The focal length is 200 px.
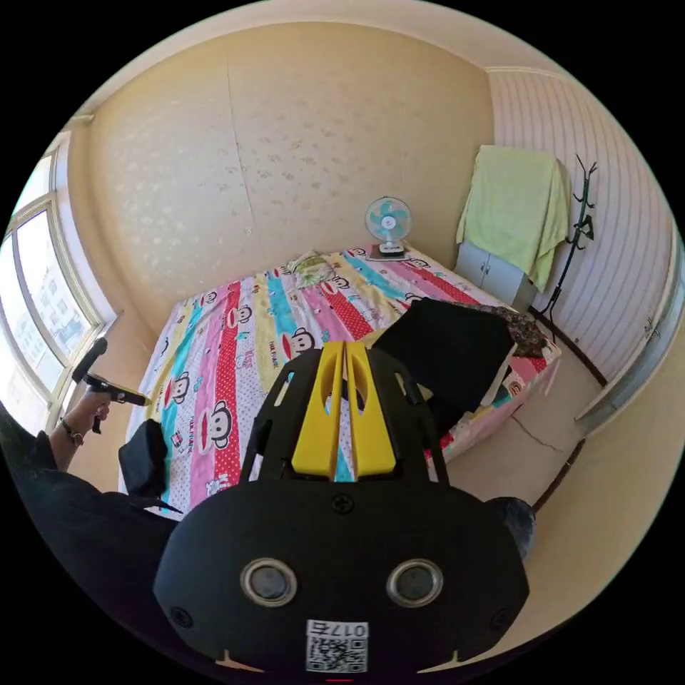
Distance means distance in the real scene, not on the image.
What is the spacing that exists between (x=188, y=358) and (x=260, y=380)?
498 mm

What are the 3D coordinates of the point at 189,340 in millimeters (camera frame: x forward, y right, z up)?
(919, -859, 64)

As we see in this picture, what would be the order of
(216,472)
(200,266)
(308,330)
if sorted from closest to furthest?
(216,472), (308,330), (200,266)

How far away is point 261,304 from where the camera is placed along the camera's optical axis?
1046 millimetres

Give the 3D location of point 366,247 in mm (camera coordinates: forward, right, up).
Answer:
(1457, 182, 820)

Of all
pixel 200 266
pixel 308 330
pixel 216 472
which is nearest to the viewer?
pixel 216 472

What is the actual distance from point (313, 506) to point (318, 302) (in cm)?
99.6

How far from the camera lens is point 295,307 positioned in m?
0.974

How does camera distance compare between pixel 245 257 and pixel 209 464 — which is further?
pixel 245 257

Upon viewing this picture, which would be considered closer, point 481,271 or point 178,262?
point 178,262

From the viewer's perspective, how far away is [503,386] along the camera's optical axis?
509 millimetres

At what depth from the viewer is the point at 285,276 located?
4.110 feet

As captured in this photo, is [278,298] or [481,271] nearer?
[278,298]

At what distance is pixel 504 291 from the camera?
138.4cm

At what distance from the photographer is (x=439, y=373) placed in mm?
401

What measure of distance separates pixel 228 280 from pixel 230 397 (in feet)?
3.552

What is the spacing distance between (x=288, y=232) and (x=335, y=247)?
1.225ft

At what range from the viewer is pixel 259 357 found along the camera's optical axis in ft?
2.484

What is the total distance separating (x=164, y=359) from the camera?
829 mm

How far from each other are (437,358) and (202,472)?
725 mm

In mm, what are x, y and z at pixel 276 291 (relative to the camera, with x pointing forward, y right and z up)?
(1125, -401, 359)

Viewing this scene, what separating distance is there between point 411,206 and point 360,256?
651 millimetres

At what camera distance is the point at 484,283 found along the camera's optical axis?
5.163 feet
